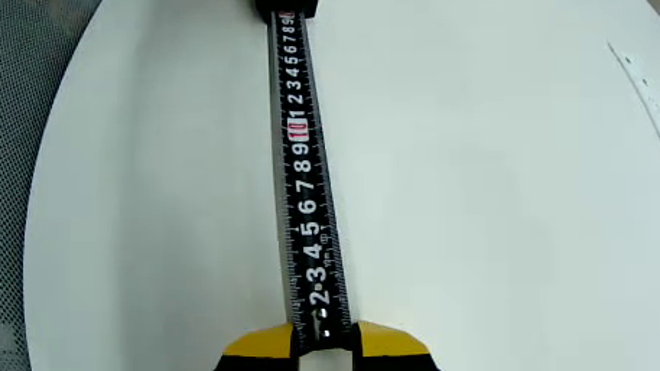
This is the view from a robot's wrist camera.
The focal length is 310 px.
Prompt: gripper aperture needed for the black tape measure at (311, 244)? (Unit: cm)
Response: About 2.4 cm

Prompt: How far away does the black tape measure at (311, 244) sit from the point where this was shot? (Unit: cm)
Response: About 12.7 cm

